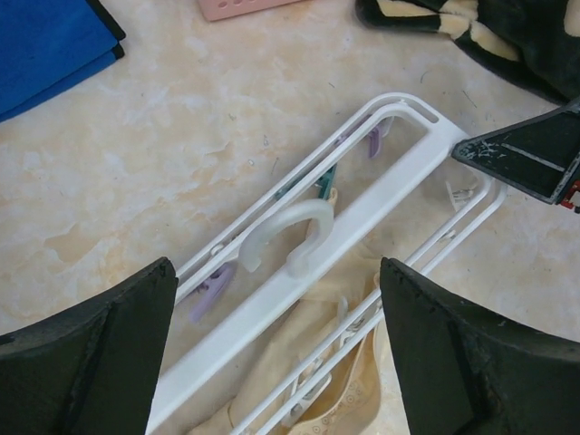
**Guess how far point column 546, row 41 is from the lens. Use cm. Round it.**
39 cm.

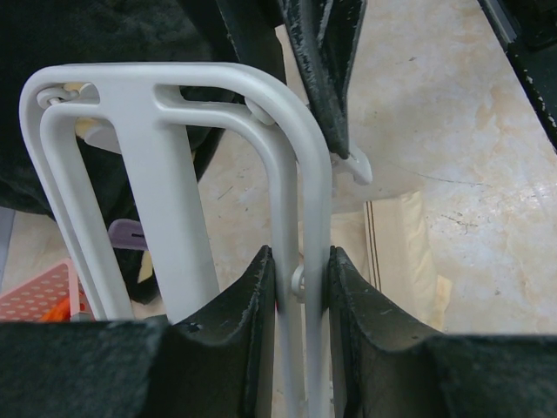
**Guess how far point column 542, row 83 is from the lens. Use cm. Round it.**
34 cm.

